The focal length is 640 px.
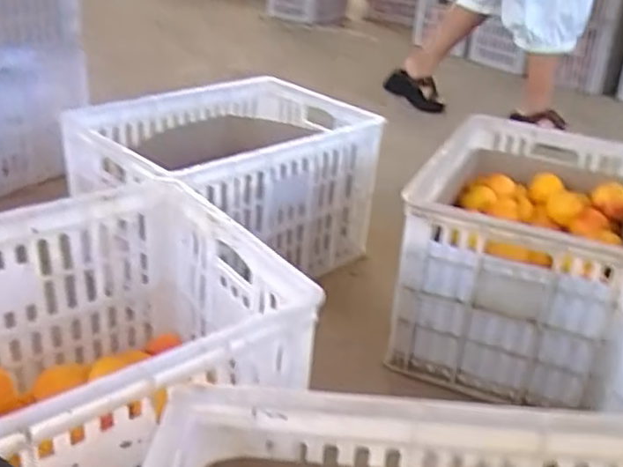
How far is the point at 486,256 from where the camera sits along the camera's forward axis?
87.3cm

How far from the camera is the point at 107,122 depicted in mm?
1241

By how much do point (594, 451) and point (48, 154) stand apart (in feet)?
4.49

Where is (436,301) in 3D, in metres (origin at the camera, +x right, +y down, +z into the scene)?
(0.189, 0.103, 0.956)

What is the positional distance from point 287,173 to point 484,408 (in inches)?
26.11

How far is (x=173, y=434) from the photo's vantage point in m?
0.55

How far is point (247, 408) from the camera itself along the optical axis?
529mm

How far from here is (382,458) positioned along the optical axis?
21.42 inches

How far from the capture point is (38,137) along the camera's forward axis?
4.938ft

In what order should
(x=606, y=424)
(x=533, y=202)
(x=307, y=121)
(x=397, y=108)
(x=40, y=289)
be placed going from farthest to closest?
(x=397, y=108) → (x=307, y=121) → (x=533, y=202) → (x=40, y=289) → (x=606, y=424)

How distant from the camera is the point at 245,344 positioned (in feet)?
2.09

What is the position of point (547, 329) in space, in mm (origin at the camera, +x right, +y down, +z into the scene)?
(334, 135, 888)

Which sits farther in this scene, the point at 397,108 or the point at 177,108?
the point at 397,108

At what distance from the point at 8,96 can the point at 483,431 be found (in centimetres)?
131.5

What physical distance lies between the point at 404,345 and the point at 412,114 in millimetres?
1604

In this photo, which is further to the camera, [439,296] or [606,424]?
[439,296]

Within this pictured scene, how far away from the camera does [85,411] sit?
1.798 feet

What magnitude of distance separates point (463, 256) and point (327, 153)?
368 millimetres

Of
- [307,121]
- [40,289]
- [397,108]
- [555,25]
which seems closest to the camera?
[40,289]

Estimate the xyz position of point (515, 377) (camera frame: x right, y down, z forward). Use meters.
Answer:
(0.307, 0.217, 0.946)

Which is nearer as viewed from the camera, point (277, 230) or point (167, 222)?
point (167, 222)

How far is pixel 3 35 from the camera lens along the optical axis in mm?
1396

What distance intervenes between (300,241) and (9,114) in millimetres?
744
